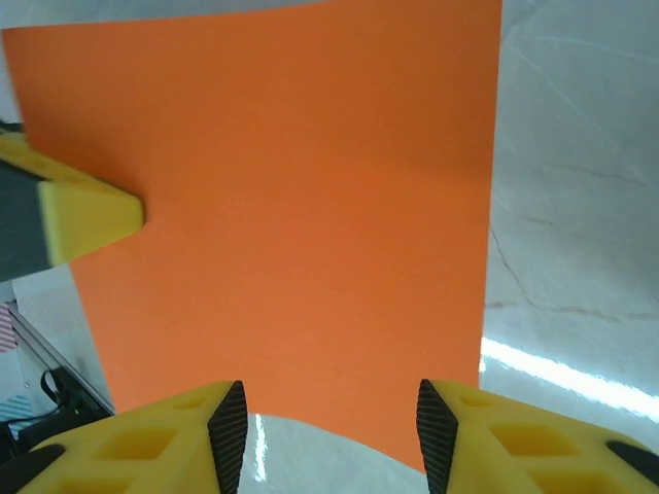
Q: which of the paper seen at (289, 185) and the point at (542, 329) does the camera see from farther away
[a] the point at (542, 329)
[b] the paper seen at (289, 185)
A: b
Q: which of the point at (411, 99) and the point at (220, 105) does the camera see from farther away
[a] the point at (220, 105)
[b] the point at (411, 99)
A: a
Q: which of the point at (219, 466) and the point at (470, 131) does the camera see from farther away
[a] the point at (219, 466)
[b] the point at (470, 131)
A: b
